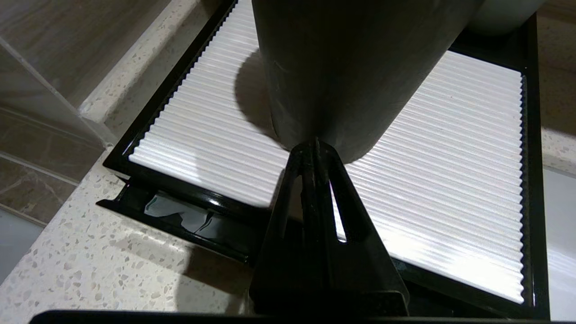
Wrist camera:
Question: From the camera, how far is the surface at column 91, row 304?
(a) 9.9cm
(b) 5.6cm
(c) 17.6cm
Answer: (c)

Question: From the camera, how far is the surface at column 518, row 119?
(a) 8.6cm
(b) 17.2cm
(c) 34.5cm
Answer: (b)

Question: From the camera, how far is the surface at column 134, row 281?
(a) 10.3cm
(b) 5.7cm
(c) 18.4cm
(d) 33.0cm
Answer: (c)

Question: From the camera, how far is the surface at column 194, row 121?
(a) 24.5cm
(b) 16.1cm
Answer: (b)

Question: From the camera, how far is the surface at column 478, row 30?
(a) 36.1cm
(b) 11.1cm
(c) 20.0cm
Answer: (c)

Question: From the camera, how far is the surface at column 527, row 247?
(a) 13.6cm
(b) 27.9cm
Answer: (a)

